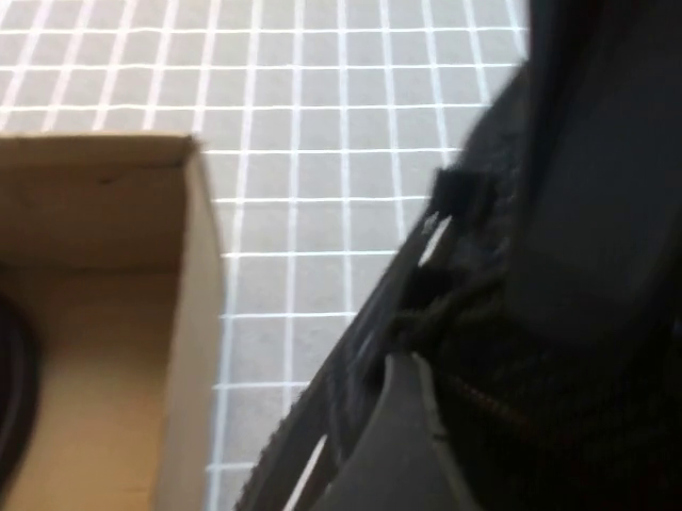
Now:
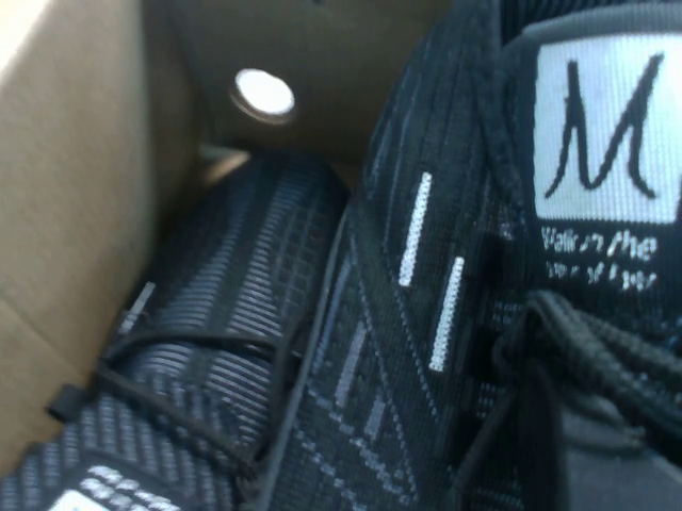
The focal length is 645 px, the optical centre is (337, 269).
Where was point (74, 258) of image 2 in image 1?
out of view
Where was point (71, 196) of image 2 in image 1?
out of view
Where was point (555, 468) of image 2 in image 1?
on the gripper
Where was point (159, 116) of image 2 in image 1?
out of view
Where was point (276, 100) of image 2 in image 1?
out of view
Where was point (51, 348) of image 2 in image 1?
out of view
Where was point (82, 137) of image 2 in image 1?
out of view
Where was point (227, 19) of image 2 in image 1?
out of view
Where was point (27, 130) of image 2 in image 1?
out of view
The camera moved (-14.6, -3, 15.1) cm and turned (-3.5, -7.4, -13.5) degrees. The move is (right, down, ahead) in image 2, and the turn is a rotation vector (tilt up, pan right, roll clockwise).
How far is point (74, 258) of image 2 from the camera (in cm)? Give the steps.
In image 1: out of view, so can't triangulate
Estimated depth ≈ 23.2 cm
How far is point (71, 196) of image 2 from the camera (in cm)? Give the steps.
In image 1: out of view, so can't triangulate
Estimated depth ≈ 22.2 cm
